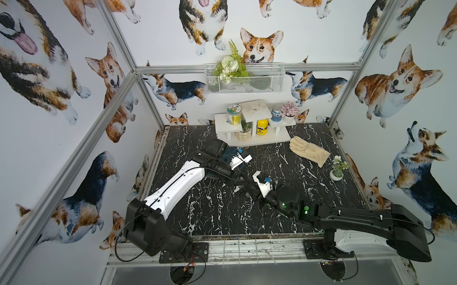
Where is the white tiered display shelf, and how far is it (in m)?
(255, 126), 1.098 m
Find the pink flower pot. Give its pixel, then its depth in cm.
(289, 111), 94.6 cm
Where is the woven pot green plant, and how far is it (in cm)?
(245, 135), 108.1 cm
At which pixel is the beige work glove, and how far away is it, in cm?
(314, 153), 108.4 cm
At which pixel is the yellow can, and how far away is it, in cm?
(262, 125), 109.5 cm
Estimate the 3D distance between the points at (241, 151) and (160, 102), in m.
0.72
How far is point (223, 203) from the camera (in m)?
0.89
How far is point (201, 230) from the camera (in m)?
0.82
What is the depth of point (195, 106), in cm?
114.4
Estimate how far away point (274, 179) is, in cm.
97.8
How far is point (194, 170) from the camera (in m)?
0.54
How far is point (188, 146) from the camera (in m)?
1.12
